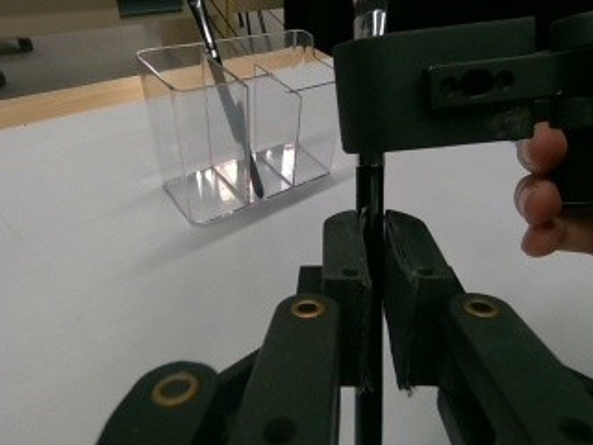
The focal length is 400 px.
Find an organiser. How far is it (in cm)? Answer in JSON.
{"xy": [243, 114], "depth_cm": 24.6}
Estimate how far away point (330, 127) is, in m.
0.306
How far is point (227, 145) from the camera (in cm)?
25.4
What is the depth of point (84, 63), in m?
1.691
